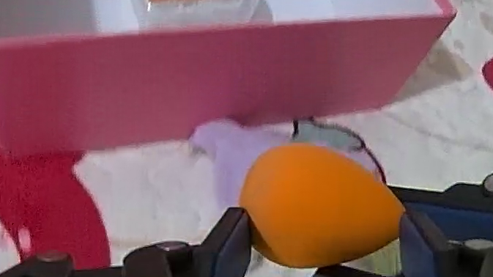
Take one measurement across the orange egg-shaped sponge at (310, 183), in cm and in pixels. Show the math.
Actual span ≈ 3.8 cm
Opposite edges: (292, 142), (344, 261)
Span in pixels = √((344 − 292)² + (261 − 142)²) = 130 px
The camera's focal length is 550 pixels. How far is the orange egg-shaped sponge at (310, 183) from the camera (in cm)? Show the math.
Depth = focal length × actual span / span in pixels = 550 × 3.8 / 130 = 16.1 cm
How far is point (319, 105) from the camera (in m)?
0.378
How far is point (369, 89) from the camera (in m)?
0.387
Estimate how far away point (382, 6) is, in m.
0.414
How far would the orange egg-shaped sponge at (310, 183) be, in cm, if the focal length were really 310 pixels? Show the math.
Depth = focal length × actual span / span in pixels = 310 × 3.8 / 130 = 9.1 cm
